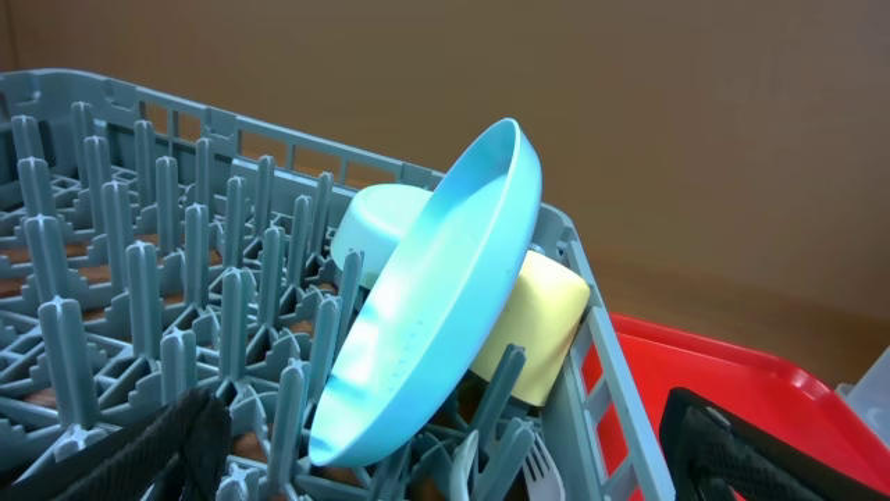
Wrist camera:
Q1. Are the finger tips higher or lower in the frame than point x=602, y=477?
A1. higher

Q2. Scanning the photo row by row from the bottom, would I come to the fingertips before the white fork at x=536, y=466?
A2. no

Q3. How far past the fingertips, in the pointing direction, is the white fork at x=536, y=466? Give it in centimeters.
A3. 12 cm

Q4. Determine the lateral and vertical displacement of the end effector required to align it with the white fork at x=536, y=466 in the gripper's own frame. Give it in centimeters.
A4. right: 6 cm, down: 17 cm

